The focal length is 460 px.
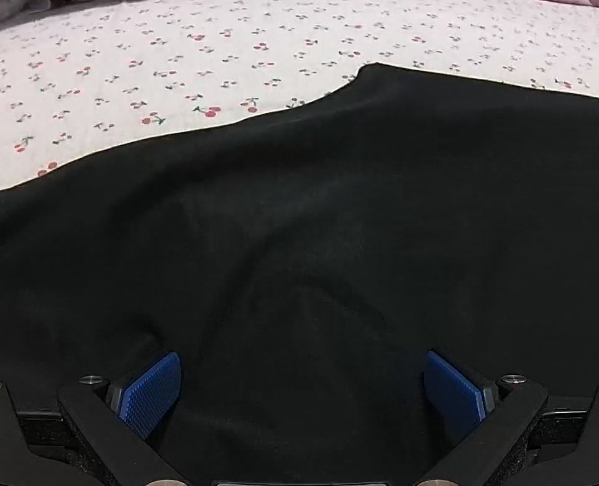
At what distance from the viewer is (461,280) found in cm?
19.0

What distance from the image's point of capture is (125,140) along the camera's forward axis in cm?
27.0

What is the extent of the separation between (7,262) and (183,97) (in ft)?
0.599

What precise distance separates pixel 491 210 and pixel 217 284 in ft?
0.462

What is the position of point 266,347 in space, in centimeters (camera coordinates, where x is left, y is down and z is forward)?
(1.2, 3.7, 16.1)

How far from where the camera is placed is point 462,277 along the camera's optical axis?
0.626 ft

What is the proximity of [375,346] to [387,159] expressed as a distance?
11.3 cm

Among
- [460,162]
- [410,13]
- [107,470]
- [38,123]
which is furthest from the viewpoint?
[410,13]

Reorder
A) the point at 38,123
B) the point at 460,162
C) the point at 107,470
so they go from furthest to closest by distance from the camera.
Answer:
the point at 38,123 → the point at 460,162 → the point at 107,470

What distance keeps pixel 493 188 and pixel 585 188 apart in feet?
0.236

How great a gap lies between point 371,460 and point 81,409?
0.089 meters

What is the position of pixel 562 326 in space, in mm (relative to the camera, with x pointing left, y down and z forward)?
(-114, 37, 176)

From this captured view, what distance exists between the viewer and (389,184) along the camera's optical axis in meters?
0.226

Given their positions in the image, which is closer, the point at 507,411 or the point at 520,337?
the point at 507,411

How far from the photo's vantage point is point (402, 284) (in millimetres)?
186

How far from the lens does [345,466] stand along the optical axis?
0.423ft

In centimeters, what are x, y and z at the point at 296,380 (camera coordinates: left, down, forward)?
(0.1, 4.6, 15.0)

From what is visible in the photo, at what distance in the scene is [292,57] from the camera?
1.178ft

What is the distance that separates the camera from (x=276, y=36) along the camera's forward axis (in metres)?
0.390

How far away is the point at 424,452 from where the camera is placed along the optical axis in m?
0.132

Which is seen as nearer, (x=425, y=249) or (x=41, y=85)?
(x=425, y=249)

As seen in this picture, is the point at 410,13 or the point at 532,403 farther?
the point at 410,13

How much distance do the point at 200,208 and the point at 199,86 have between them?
0.528 ft
